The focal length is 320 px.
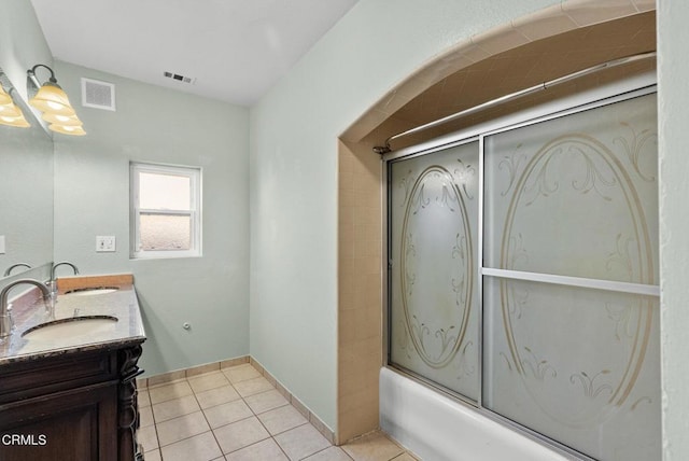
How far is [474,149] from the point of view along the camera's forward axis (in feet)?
5.69

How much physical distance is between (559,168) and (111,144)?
320 centimetres

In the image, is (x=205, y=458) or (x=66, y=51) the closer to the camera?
(x=205, y=458)

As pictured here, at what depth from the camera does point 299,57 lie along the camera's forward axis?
2.49 m

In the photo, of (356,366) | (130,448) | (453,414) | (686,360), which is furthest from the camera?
(356,366)

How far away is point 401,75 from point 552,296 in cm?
124

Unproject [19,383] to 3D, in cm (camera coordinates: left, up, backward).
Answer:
(112, -53, -112)

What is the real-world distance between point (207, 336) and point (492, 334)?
264 centimetres

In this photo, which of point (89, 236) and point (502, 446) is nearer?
point (502, 446)

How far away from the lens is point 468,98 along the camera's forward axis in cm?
227

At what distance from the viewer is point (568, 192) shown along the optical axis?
53.2 inches

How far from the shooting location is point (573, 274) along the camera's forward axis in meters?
1.33

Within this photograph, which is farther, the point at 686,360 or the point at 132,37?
the point at 132,37

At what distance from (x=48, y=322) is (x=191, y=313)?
1640mm

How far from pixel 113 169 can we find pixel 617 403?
11.6ft

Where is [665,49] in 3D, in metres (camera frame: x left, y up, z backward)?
(-0.63, 0.36, -0.63)

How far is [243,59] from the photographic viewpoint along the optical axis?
8.21 feet

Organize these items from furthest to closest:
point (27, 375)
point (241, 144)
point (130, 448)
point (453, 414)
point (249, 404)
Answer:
1. point (241, 144)
2. point (249, 404)
3. point (453, 414)
4. point (130, 448)
5. point (27, 375)

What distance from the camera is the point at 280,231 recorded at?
9.20 feet

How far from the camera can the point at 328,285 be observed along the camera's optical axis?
7.12 ft

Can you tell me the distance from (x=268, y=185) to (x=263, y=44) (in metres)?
1.16

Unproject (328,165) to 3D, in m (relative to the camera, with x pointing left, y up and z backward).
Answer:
(0.10, 0.44, -2.16)

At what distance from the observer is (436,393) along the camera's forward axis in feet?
6.11
